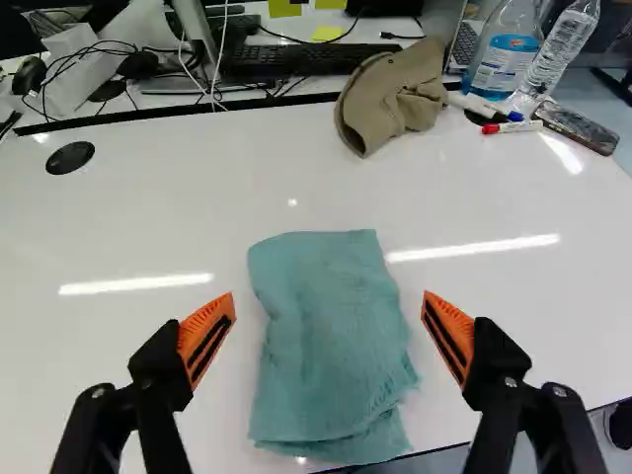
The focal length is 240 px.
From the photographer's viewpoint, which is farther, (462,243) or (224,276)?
(462,243)

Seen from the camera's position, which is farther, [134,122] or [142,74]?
[142,74]

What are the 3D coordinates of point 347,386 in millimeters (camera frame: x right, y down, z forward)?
(21, 136, 226)

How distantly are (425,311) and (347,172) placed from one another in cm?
29.9

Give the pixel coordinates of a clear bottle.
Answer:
[568, 43]

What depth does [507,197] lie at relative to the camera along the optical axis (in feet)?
1.25

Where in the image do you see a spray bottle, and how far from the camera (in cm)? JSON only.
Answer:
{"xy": [504, 48], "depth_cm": 43.0}

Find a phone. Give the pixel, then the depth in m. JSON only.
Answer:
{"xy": [576, 128], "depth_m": 0.450}

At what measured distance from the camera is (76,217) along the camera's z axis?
0.35m

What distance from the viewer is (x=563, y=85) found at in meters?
0.55

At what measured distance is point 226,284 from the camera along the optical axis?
309 mm

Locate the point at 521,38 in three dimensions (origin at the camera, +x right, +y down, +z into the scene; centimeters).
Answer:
(35.9, -38.0, 41.1)

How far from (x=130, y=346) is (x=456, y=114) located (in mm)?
674

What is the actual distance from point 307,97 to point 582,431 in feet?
1.99

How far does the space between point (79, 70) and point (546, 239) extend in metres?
0.94

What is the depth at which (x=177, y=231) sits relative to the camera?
346mm

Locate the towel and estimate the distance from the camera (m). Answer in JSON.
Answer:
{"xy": [331, 345], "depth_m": 0.245}

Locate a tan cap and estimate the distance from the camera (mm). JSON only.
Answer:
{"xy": [393, 96], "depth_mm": 449}

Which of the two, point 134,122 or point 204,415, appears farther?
point 134,122

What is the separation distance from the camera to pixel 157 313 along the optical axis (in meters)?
0.29

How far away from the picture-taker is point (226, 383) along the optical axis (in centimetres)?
25.4

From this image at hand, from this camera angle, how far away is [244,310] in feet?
0.96
